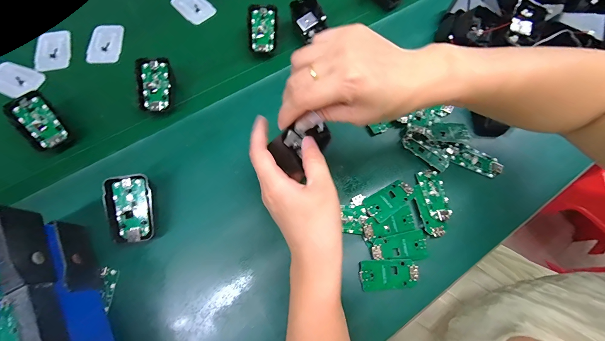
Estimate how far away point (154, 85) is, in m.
0.333
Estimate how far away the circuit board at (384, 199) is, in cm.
31.0
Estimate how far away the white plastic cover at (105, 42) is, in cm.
38.5
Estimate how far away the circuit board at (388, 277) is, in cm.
28.7
